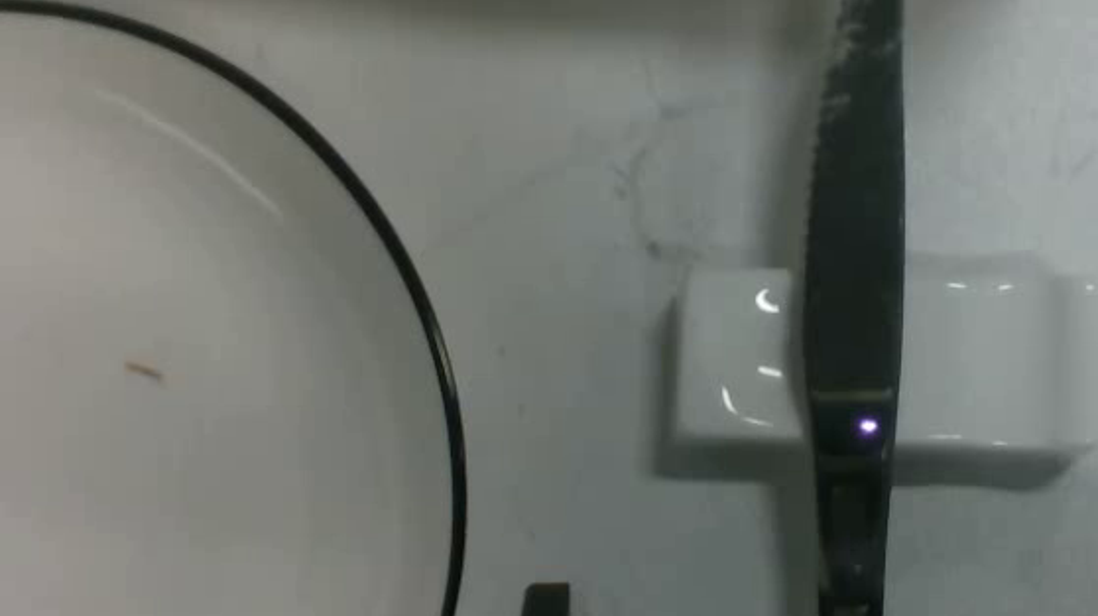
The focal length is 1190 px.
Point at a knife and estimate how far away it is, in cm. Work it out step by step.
Pixel: (856, 327)
Opposite edges: (803, 368), (900, 371)
Apparent span = sqrt((900 - 803)**2 + (371 - 368)**2) = 97 px
Actual span ~ 1.6 cm
Depth = focal length * actual span / apparent span = 1190 * 1.6 / 97 = 19.6 cm
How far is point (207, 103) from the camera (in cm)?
21.9
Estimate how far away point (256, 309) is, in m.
0.222
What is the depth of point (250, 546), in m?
0.217
